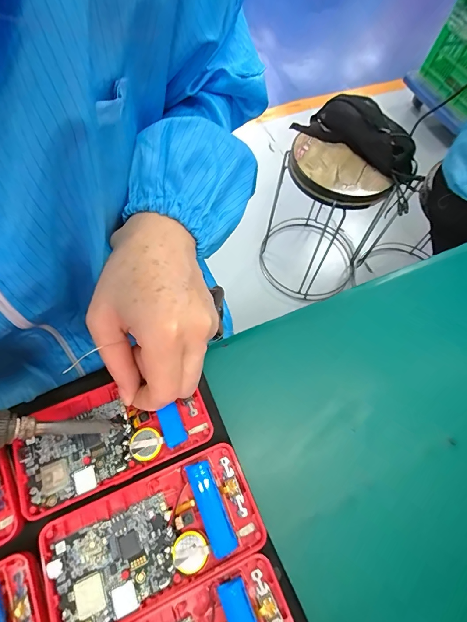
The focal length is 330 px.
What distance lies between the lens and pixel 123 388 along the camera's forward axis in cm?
21.0

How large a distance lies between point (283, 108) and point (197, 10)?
6.260ft

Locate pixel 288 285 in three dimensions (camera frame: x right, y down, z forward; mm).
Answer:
(198, -91, 1177)

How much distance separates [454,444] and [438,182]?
54.1cm

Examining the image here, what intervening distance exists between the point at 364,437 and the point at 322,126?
801mm

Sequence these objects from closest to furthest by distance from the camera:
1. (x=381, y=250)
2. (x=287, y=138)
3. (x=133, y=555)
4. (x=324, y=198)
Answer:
(x=133, y=555)
(x=324, y=198)
(x=287, y=138)
(x=381, y=250)

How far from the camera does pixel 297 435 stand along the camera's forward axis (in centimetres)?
73.9

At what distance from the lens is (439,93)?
4.783ft

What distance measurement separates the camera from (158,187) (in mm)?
215

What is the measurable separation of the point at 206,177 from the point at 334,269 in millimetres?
1145

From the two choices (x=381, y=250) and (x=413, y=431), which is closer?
(x=413, y=431)

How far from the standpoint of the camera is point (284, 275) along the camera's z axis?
1299 millimetres

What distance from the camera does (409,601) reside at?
0.517m

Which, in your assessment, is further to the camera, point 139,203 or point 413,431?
point 413,431

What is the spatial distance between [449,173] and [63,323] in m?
0.804

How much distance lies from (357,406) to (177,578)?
0.605m

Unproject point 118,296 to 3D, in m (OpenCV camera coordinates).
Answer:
(-0.068, -0.009, 0.193)

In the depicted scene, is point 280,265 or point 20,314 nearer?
point 20,314

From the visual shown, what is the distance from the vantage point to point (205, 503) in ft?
0.644

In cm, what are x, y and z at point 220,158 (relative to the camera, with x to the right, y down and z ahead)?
(-0.9, -10.8, 23.0)

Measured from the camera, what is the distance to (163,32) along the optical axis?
0.618 ft

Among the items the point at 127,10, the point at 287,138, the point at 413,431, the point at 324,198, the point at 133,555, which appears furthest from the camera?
the point at 287,138

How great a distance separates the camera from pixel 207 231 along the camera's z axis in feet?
0.783
